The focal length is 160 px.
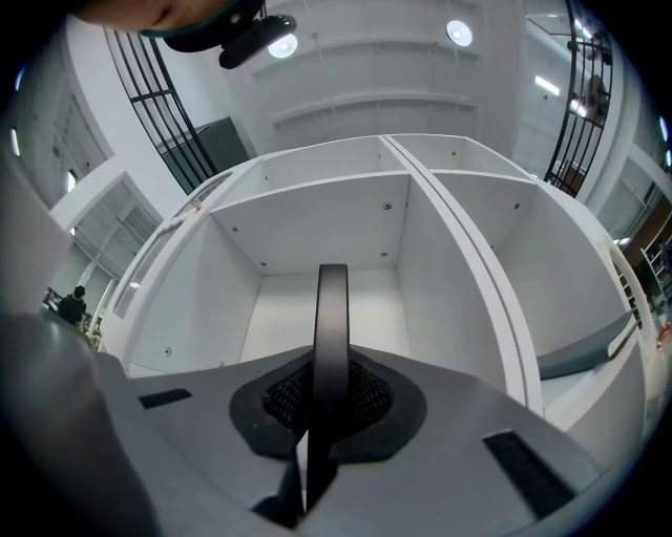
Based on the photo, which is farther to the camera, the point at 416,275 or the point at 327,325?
the point at 416,275

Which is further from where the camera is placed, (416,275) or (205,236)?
(205,236)

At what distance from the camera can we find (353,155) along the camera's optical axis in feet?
1.482

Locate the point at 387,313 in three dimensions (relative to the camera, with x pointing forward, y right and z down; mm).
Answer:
(332, 116, 106)

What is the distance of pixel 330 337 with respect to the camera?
0.078 m

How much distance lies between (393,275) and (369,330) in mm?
150

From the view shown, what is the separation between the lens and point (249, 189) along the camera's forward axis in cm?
40.8

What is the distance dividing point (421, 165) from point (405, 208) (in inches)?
3.15

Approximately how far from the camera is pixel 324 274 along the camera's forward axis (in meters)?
0.097

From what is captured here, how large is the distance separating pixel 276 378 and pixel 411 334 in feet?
0.946

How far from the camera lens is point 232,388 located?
4.6cm

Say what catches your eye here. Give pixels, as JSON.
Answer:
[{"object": "flat grey slab", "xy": [579, 357]}]

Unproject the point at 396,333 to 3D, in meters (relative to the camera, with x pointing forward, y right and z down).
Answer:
(0.303, 0.127, 0.141)

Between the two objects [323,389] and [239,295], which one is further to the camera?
[239,295]

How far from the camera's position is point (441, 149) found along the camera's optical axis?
1.272ft

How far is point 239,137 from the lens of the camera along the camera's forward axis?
244.4 centimetres

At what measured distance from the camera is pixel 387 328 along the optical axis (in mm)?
312
